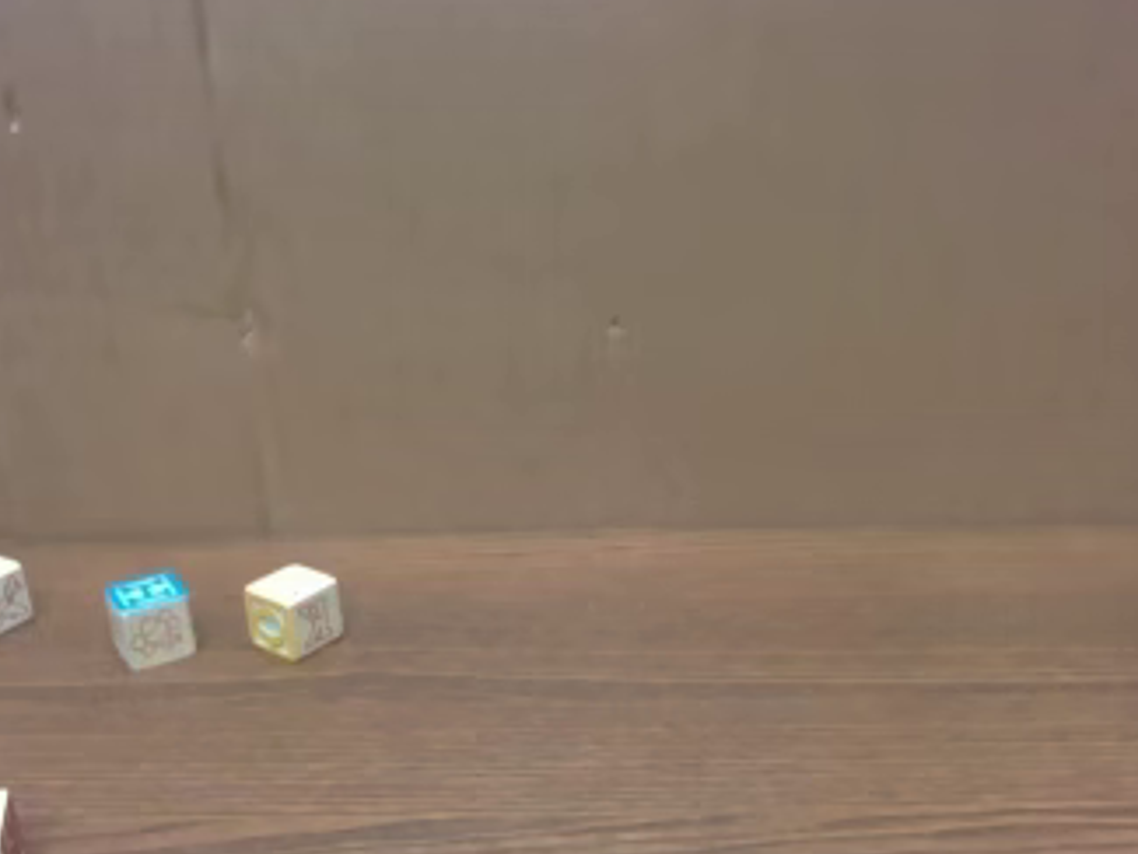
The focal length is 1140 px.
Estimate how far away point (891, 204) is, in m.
0.560
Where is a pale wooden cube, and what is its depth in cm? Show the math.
Position in the image: (295, 621)
Edge pixels: (246, 620), (336, 606)
Apparent size = √((336 - 246)² + (620 - 606)²) = 91 px
Actual size ≈ 4.0 cm
Depth = focal length × actual size / apparent size = 1140 × 4.0 / 91 = 50.1 cm
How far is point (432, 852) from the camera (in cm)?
39.2
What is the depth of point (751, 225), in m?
0.566
